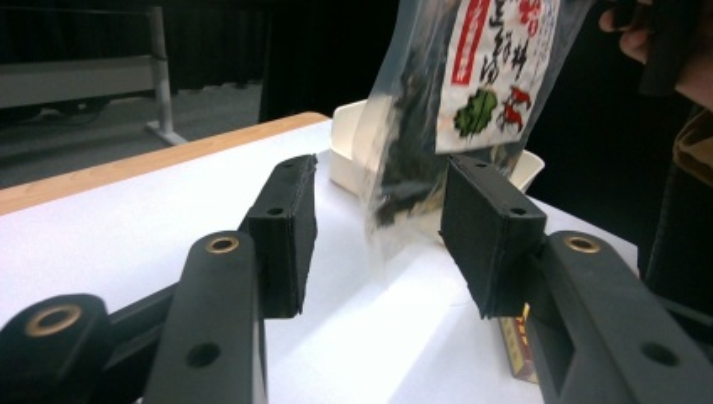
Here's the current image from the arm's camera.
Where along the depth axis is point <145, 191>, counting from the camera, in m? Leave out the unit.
0.389
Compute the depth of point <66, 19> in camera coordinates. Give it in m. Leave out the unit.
1.527
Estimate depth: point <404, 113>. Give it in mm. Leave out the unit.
172
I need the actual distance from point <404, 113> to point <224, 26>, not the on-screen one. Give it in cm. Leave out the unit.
255.7
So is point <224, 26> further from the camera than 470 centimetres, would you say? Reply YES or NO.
NO
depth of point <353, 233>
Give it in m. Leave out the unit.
0.401
